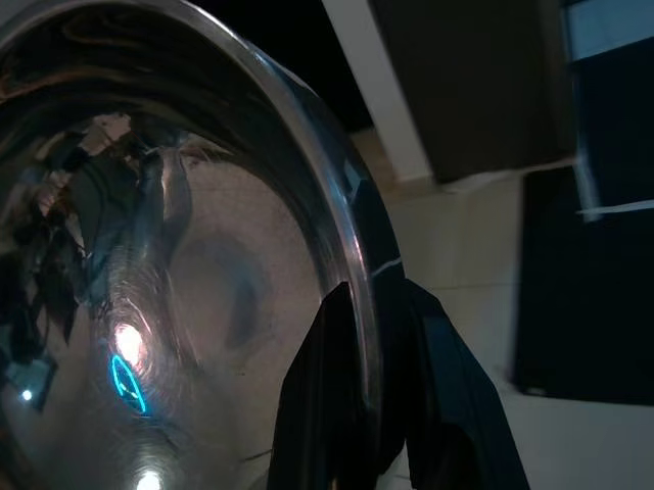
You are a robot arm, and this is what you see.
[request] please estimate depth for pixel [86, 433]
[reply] About 150 millimetres
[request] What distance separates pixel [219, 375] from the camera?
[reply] About 129 millimetres
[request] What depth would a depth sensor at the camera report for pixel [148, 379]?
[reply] About 142 millimetres
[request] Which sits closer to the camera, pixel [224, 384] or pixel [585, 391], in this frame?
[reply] Pixel [224, 384]
